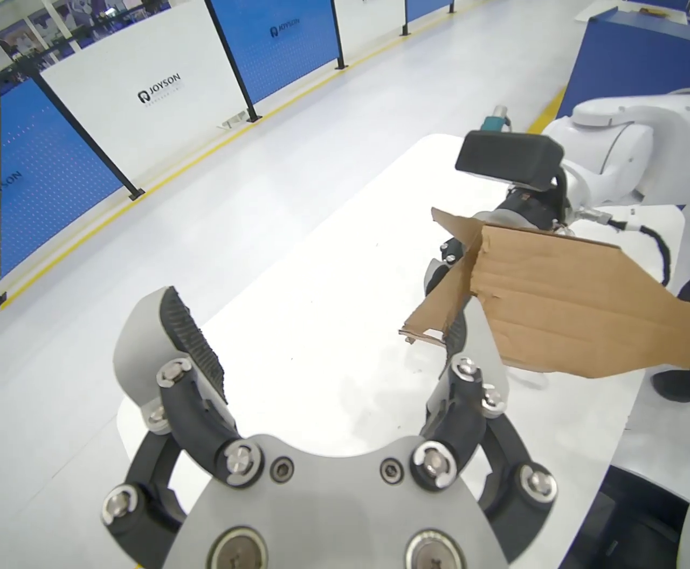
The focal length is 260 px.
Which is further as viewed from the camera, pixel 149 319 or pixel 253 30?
pixel 253 30

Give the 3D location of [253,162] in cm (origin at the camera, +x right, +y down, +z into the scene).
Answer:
(-68.1, -106.1, 213.9)

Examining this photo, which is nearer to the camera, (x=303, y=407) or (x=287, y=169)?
(x=303, y=407)

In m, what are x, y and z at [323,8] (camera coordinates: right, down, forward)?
(-0.119, -2.936, 2.506)

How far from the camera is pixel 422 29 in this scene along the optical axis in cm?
339.5

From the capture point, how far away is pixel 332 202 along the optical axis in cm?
167.4

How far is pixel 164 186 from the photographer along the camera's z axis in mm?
2203

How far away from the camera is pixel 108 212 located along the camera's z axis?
2099mm

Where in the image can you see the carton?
(550, 306)

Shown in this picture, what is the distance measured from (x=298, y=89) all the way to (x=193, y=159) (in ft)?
4.816

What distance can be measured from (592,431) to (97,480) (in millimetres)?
1614

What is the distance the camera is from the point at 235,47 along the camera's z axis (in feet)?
7.171

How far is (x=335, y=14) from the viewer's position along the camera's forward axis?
2.628 metres

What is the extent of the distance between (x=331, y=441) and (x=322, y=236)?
391 mm

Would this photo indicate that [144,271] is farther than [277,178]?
No

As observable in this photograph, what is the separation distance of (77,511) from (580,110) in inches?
72.60

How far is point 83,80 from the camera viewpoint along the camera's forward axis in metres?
1.585

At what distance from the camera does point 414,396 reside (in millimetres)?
359
